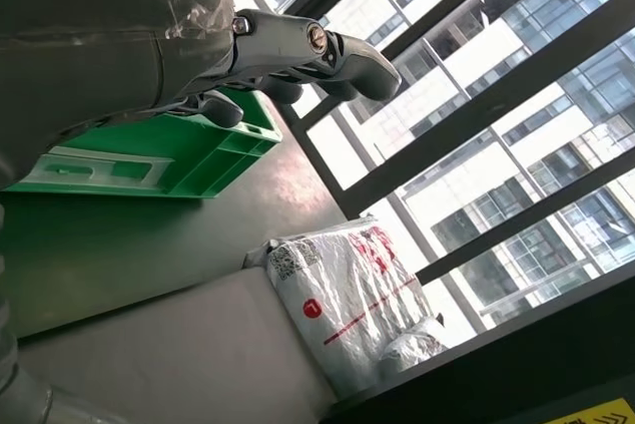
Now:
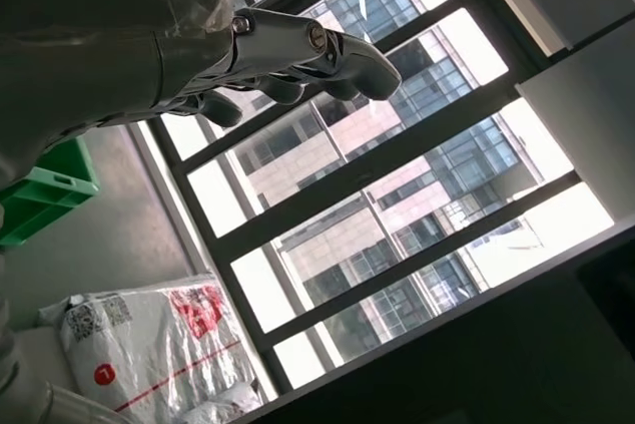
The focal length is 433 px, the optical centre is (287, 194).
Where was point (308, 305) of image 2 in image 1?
[441, 252]
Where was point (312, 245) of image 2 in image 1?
[435, 190]
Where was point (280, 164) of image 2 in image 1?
[390, 112]
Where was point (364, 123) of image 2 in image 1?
[479, 52]
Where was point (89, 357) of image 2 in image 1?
[296, 293]
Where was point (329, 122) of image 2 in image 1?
[442, 56]
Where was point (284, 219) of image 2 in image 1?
[401, 167]
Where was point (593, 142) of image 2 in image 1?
out of view
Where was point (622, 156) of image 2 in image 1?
out of view
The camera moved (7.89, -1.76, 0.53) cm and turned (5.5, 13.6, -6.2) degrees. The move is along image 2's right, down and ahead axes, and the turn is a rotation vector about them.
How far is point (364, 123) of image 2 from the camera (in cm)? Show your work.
In image 1: (479, 52)
Lens distortion: small
With the camera's turn undone = (479, 52) rotated by (-5.5, -13.6, 6.2) degrees = (373, 119)
Parallax in x = 373 - 364 = 9 px, too small to triangulate
Depth: about 278.1 cm
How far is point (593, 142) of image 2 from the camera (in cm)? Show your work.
In image 1: out of view, so can't triangulate
Depth: about 226.1 cm
